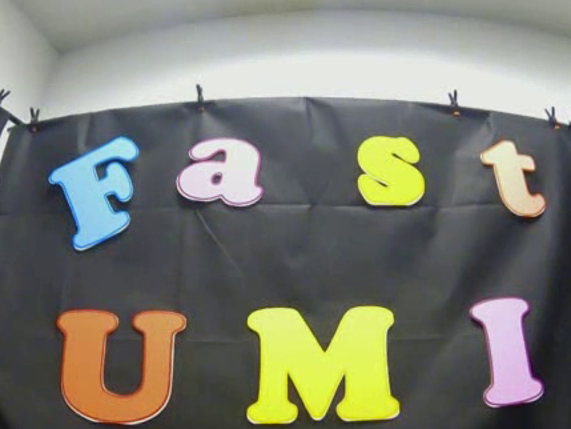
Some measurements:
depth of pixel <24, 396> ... 74.8 centimetres
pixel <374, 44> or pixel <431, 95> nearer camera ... pixel <431, 95>
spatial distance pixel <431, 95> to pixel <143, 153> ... 96.2 centimetres
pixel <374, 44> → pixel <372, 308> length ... 124.3 centimetres
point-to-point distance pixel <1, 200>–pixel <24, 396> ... 60.4 centimetres
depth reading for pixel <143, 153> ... 111.7 centimetres
